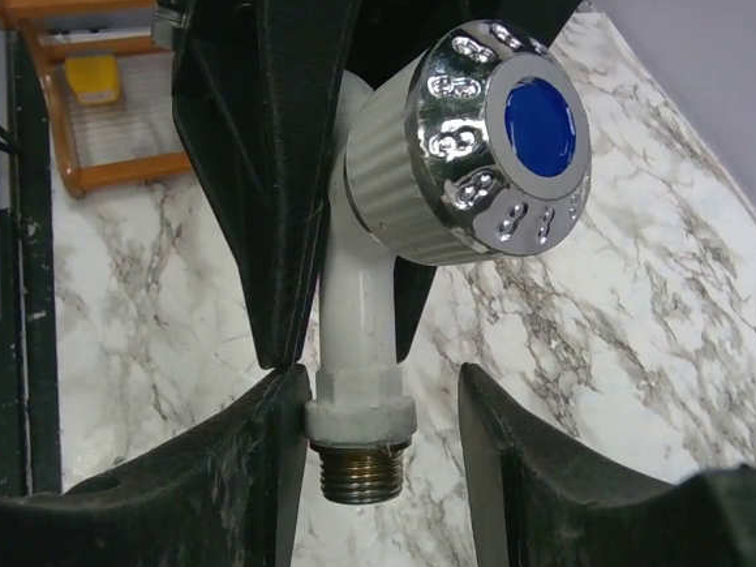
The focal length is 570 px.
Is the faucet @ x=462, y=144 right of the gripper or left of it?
Right

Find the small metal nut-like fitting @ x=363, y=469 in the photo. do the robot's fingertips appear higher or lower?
Higher

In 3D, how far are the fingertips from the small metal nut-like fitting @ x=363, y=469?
3.0 cm

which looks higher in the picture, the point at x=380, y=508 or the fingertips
The fingertips

